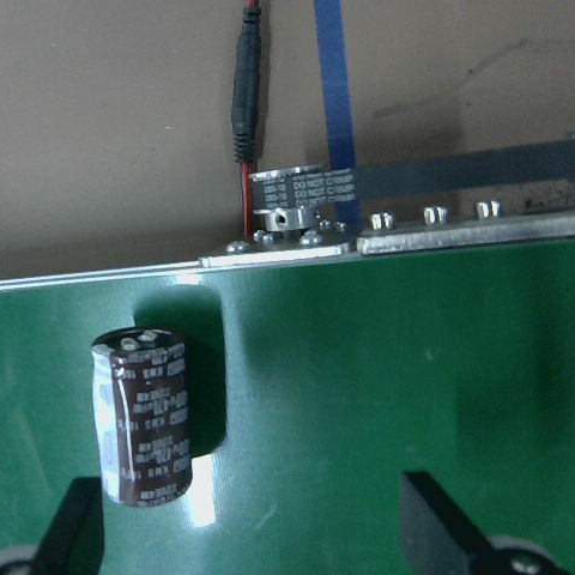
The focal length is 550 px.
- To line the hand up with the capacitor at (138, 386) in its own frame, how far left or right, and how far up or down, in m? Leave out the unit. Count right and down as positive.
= -0.033, -0.028
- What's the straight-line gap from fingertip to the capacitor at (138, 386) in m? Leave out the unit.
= 0.045
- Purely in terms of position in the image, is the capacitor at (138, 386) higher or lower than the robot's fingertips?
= higher
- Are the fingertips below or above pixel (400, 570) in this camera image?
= above
